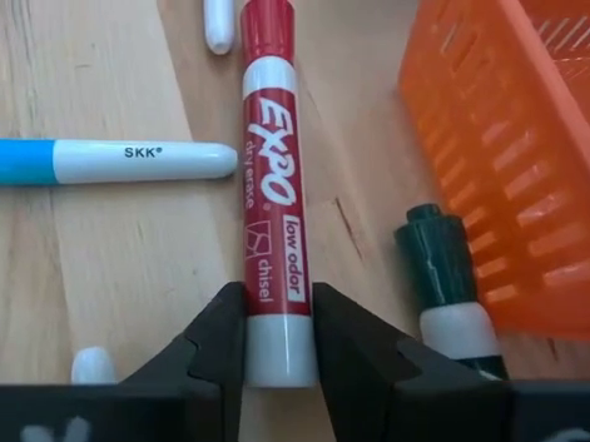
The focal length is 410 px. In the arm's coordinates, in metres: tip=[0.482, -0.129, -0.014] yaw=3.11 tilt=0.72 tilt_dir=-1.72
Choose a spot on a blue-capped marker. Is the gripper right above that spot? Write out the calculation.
Blue-capped marker: pixel (68, 159)
Where the gripper would land: (277, 295)
Gap right in the picture ≈ -0.057 m
Gap up in the picture ≈ 0.033 m
Picture right, in the arm's axes = (cos(yaw), sin(yaw)) = (cos(3.11), sin(3.11)) = (-1.000, 0.032)
Picture up, in the arm's axes = (-sin(yaw), cos(yaw)) = (-0.032, -1.000)
Move = gap right * picture right + gap up * picture up = -0.057 * (-1.000, 0.032) + 0.033 * (-0.032, -1.000) = (0.056, -0.035) m
Goal = tip + move = (0.482, -0.129) + (0.056, -0.035) = (0.538, -0.164) m
Length of the move = sqrt(0.056^2 + (-0.035)^2) = 0.066 m
Lined up (within 0.02 m)? 0.066 >= 0.02, so no
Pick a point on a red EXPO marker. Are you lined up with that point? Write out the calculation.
Red EXPO marker: pixel (267, 188)
Where the gripper would land: (277, 295)
Gap right in the picture ≈ -0.005 m
Gap up in the picture ≈ 0.025 m
Picture right, in the arm's axes = (cos(yaw), sin(yaw)) = (cos(3.11), sin(3.11)) = (-1.000, 0.032)
Picture up, in the arm's axes = (-sin(yaw), cos(yaw)) = (-0.032, -1.000)
Move = gap right * picture right + gap up * picture up = -0.005 * (-1.000, 0.032) + 0.025 * (-0.032, -1.000) = (0.004, -0.025) m
Goal = tip + move = (0.482, -0.129) + (0.004, -0.025) = (0.486, -0.154) m
Length of the move = sqrt(0.004^2 + (-0.025)^2) = 0.025 m
Lined up (within 0.02 m)? 0.025 >= 0.02, so no
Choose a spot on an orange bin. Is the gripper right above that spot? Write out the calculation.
Orange bin: pixel (538, 163)
Where the gripper would land: (277, 295)
Gap right in the picture ≈ 0.044 m
Gap up in the picture ≈ 0.019 m
Picture right, in the arm's axes = (cos(yaw), sin(yaw)) = (cos(3.11), sin(3.11)) = (-1.000, 0.032)
Picture up, in the arm's axes = (-sin(yaw), cos(yaw)) = (-0.032, -1.000)
Move = gap right * picture right + gap up * picture up = 0.044 * (-1.000, 0.032) + 0.019 * (-0.032, -1.000) = (-0.045, -0.018) m
Goal = tip + move = (0.482, -0.129) + (-0.045, -0.018) = (0.437, -0.147) m
Length of the move = sqrt((-0.045)^2 + (-0.018)^2) = 0.048 m
Lined up (within 0.02 m)? 0.048 >= 0.02, so no
